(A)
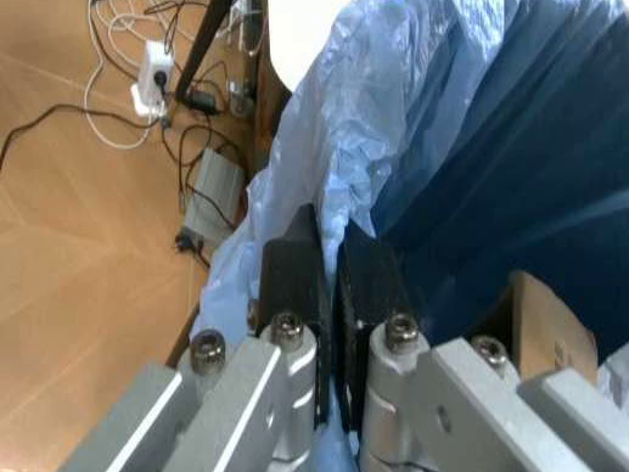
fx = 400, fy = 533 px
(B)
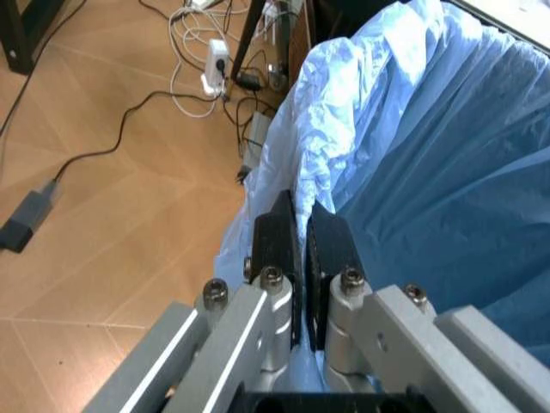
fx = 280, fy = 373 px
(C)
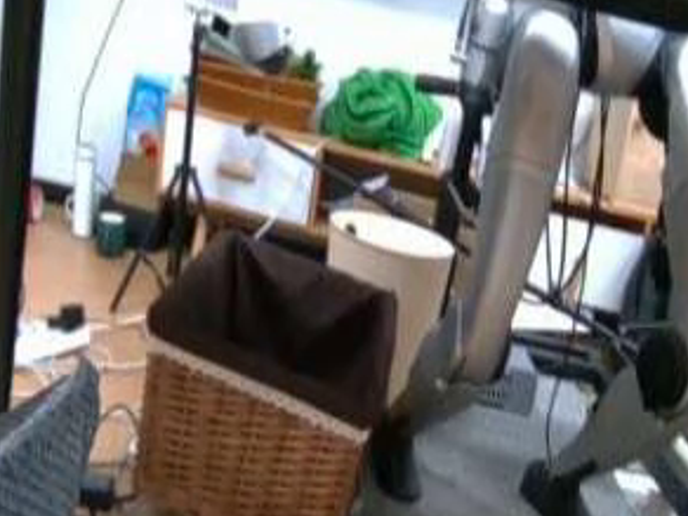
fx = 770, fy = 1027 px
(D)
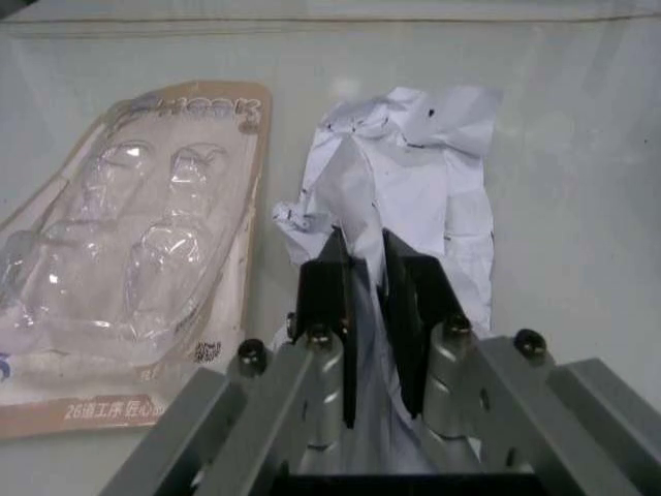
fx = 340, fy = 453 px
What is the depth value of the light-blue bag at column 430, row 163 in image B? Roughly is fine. ~18 cm
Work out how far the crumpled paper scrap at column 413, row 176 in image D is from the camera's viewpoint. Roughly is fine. ~16 cm
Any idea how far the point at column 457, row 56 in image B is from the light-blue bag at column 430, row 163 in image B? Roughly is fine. ~5 cm
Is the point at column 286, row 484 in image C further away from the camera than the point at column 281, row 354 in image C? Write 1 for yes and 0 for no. 0
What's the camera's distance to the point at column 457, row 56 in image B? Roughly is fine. ~14 cm
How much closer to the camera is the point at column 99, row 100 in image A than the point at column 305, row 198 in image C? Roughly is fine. 125 cm
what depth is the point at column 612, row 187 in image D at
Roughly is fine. ~17 cm
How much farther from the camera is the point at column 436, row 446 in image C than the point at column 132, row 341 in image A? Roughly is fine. 57 cm
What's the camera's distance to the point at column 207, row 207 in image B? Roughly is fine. ~95 cm
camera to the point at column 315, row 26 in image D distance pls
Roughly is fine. ~30 cm
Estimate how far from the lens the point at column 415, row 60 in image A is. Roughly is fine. ~14 cm
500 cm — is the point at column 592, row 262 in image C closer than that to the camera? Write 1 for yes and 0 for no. 1
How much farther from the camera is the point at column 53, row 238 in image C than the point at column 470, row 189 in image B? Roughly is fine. 222 cm
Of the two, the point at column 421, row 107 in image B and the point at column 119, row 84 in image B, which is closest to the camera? the point at column 421, row 107 in image B
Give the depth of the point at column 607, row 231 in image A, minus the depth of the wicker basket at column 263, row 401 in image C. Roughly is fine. -78 cm
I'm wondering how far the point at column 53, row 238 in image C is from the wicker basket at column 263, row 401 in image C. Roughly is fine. ~166 cm
